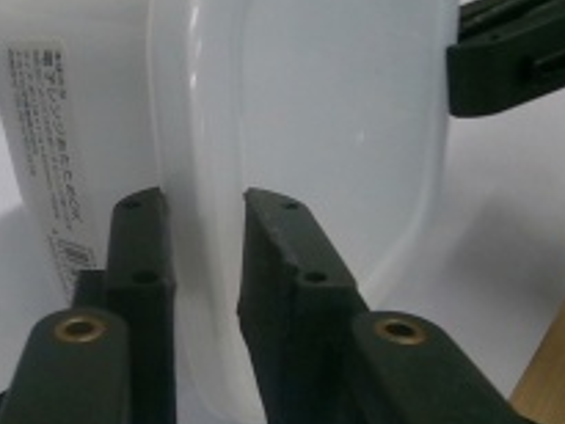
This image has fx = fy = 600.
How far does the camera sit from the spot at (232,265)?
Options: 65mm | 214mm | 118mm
118mm
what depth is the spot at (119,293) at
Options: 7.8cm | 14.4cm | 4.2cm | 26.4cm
7.8cm
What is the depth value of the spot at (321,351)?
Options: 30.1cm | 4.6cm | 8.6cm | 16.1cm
8.6cm
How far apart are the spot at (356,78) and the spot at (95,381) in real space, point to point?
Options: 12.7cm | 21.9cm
12.7cm
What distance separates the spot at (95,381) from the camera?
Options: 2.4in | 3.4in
2.4in
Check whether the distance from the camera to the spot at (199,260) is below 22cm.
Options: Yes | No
Yes
